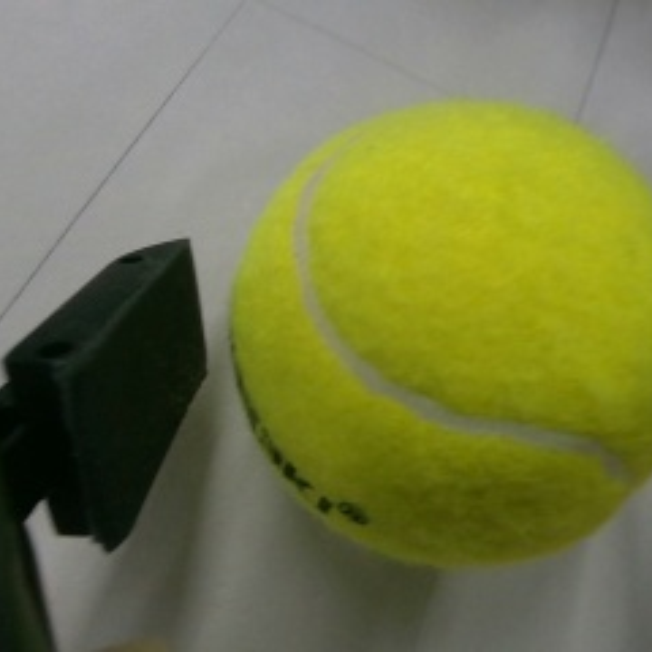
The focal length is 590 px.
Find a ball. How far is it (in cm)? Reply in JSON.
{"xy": [465, 332], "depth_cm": 5.9}
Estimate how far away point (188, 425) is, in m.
0.110
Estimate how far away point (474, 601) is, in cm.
11.0
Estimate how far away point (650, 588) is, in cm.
11.9
